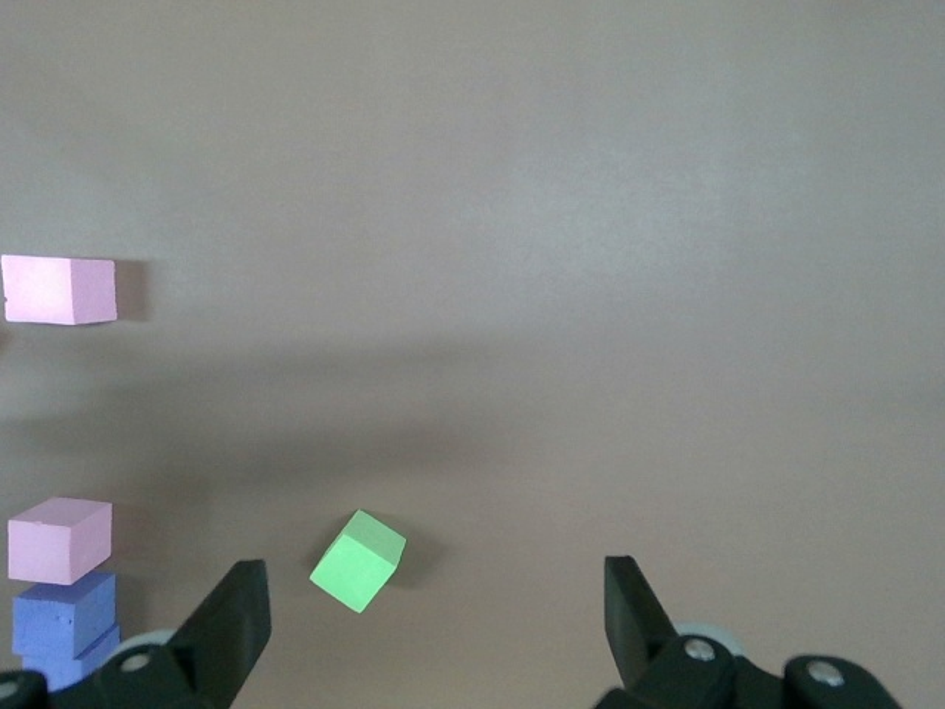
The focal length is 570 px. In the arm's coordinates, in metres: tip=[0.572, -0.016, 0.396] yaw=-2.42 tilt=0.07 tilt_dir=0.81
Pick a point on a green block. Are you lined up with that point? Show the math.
Green block: pixel (359, 562)
Where the gripper would land: (489, 368)
Gap right in the image ~ -0.118 m
Gap up in the image ~ -0.172 m
Image right, in the arm's axes = (cos(yaw), sin(yaw)) = (cos(-2.42), sin(-2.42)) = (-0.751, -0.661)
Image up, in the arm's axes = (-sin(yaw), cos(yaw)) = (0.661, -0.751)
Move = gap right * image right + gap up * image up = -0.118 * (-0.751, -0.661) + (-0.172) * (0.661, -0.751) = (-0.025, 0.207) m
Target = tip + move = (0.572, -0.016) + (-0.025, 0.207) = (0.547, 0.191) m
Length of the move = sqrt((-0.025)**2 + 0.207**2) = 0.209 m
Lined up (within 0.02 m)? 0.209 >= 0.02, so no
